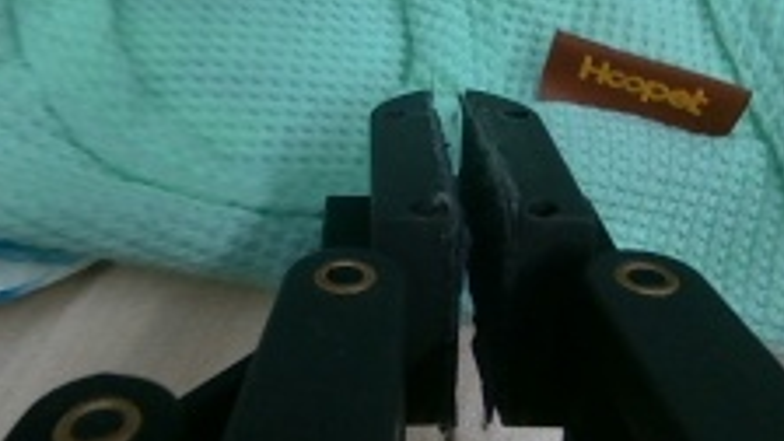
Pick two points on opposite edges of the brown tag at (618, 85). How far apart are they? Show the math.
Real span ~ 2.8 cm
Endpoints: (549, 64), (736, 121)
Span in the image = sqrt((736 - 549)**2 + (121 - 64)**2) = 195 px
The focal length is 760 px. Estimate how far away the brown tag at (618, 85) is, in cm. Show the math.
Distance from the camera = focal length * real span / span in the image = 760 * 2.8 / 195 = 10.9 cm
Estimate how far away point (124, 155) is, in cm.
9.7
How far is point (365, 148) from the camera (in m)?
0.102
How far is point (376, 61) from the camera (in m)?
0.108
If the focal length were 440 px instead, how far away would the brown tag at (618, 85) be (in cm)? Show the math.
Distance from the camera = focal length * real span / span in the image = 440 * 2.8 / 195 = 6.3 cm
